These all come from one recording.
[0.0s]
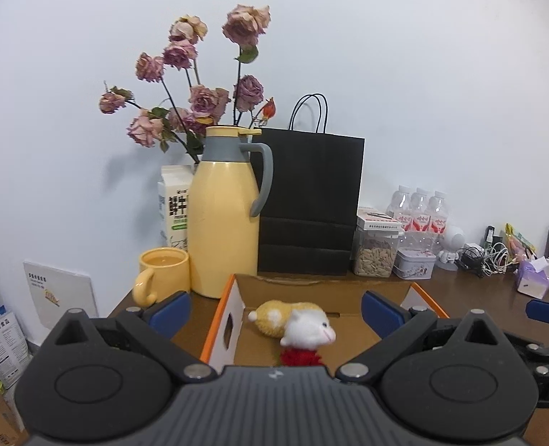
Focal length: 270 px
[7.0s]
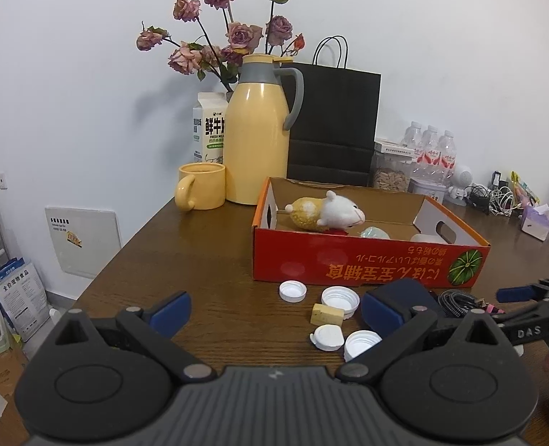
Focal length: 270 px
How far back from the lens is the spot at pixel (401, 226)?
50.4 centimetres.
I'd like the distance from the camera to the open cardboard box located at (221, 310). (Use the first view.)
33.0 centimetres.
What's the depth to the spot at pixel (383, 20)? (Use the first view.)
56.8 centimetres.
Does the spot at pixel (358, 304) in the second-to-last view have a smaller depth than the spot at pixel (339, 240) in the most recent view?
No.
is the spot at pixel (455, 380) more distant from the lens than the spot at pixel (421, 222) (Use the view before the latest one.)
No.
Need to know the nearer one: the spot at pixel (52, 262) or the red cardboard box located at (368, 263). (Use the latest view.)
The red cardboard box located at (368, 263).
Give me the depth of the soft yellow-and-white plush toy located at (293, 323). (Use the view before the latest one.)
30.1 centimetres.
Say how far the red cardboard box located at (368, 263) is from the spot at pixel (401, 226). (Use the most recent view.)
26.1 centimetres.
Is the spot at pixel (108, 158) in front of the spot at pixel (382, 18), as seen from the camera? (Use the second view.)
No.
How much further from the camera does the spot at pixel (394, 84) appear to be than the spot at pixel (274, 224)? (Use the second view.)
22.4 centimetres.
